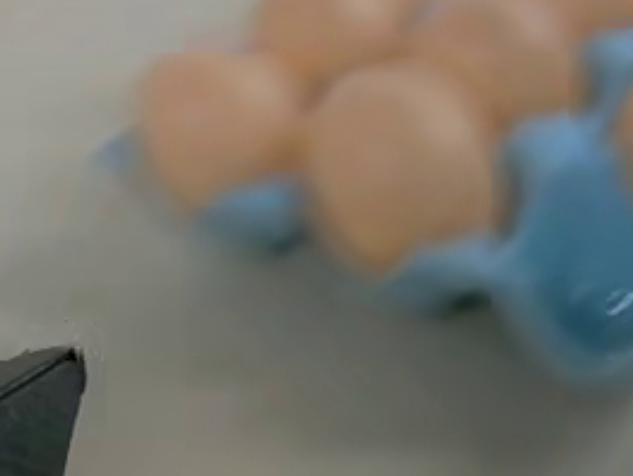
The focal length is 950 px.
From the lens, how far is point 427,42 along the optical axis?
22.0 centimetres

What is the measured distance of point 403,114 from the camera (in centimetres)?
18.9

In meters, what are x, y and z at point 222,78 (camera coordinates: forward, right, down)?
(0.209, -0.020, -0.034)

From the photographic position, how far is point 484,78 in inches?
8.30

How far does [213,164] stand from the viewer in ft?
0.67

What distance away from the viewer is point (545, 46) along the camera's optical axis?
8.47 inches

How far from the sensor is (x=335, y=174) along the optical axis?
0.615 ft

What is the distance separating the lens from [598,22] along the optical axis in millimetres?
245

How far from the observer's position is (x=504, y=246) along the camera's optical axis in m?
0.19

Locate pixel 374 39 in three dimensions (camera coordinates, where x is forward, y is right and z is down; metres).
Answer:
(0.235, 0.014, -0.048)

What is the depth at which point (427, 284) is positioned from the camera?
190 millimetres

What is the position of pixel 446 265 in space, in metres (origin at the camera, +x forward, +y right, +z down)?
(0.183, 0.025, 0.006)
